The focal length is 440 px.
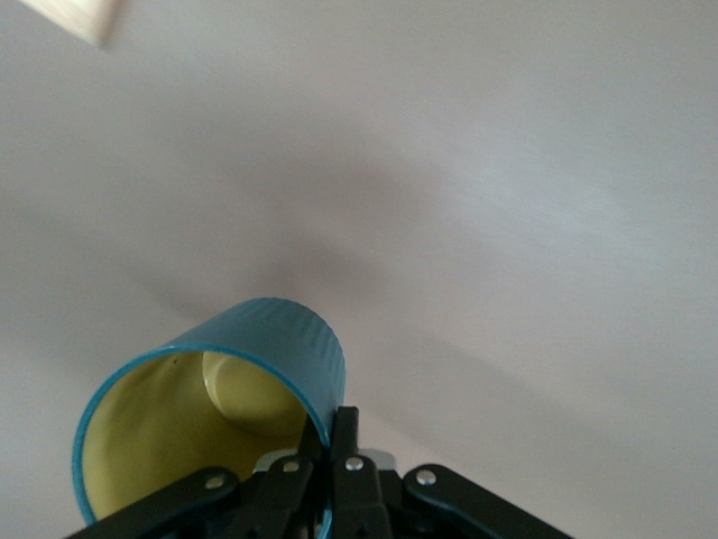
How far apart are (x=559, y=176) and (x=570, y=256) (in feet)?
0.173

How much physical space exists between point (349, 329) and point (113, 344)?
19.4 centimetres

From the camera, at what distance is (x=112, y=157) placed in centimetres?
31.5

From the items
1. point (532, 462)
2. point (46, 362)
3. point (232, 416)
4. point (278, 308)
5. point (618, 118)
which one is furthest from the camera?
point (46, 362)

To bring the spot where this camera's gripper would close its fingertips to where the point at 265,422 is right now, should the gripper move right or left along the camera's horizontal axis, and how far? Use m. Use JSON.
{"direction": "left", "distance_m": 0.037}

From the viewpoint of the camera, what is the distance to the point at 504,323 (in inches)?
11.81

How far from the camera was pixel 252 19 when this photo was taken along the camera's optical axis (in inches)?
11.12

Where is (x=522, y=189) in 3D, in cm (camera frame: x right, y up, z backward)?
(10.4, 5.3, -28.1)

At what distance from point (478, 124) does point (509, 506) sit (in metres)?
0.235

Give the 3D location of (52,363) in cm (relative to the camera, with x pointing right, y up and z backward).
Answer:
(-25.9, -7.7, -36.0)

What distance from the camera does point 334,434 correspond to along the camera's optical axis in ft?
0.452

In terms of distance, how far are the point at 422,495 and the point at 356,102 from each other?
0.245m

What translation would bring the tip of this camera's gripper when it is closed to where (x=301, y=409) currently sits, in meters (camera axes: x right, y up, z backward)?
(-0.019, -0.009, -0.052)

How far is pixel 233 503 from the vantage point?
10.7 centimetres

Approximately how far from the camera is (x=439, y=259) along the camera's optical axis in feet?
0.976

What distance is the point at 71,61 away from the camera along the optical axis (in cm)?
30.5

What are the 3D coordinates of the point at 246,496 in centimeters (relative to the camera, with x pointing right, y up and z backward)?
(-3.0, -5.8, -11.1)

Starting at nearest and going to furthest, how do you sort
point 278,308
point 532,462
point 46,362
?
point 278,308 < point 532,462 < point 46,362

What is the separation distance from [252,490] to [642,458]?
1.010ft

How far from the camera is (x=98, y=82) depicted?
30.5 centimetres

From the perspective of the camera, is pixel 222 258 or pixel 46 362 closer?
pixel 222 258

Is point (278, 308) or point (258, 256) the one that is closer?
point (278, 308)

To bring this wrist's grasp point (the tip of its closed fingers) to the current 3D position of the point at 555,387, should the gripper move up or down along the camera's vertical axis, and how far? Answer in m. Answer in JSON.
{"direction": "down", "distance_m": 0.022}

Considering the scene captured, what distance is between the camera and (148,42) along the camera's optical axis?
295mm

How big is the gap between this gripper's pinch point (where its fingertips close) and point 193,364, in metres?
0.082
